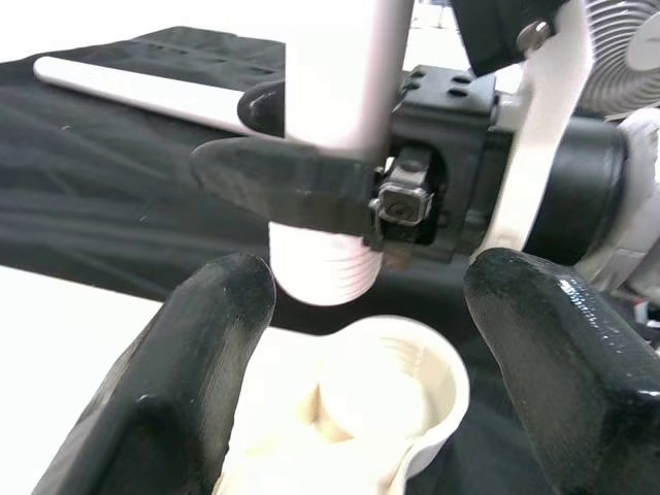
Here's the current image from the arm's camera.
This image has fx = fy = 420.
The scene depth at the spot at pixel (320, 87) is 0.112 m.
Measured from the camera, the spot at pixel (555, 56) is 0.089 m away.
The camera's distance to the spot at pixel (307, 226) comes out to 0.125 m.
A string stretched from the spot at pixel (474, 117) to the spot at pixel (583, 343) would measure 0.063 m.
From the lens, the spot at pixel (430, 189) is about 0.114 m away.
